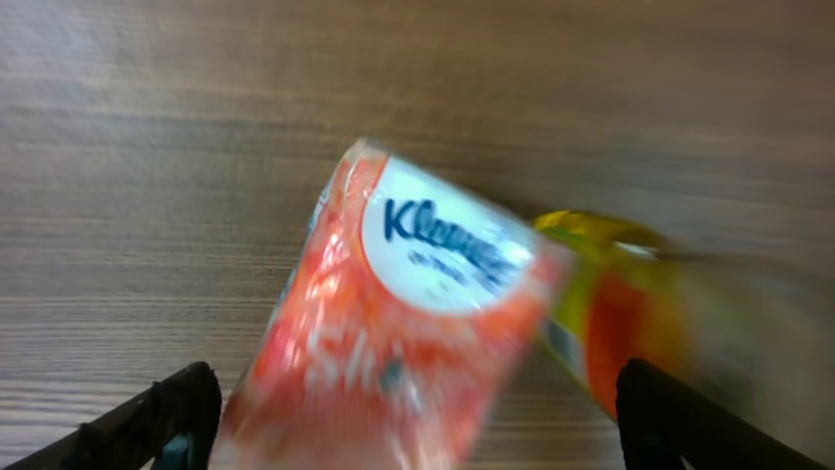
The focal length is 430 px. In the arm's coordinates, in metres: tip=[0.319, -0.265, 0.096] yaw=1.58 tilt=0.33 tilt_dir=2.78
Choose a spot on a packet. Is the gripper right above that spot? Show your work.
Packet: pixel (412, 307)
Spot straight below the gripper: (414, 385)
Gap right in the picture ≈ -0.001 m
Gap up in the picture ≈ 0.021 m
Picture right, in the arm's axes = (cos(yaw), sin(yaw)) = (cos(1.58), sin(1.58)) = (-0.009, 1.000)
Picture up, in the arm's axes = (-sin(yaw), cos(yaw)) = (-1.000, -0.009)
Move = gap right × picture right + gap up × picture up = -0.001 × (-0.009, 1.000) + 0.021 × (-1.000, -0.009) = (-0.021, -0.001) m
Target = tip + move = (0.319, -0.265) + (-0.021, -0.001) = (0.298, -0.266) m
Distance to move = √((-0.021)² + (-0.001)²) = 0.021 m
Lined up (within 0.02 m)? 0.021 ≥ 0.02, so no
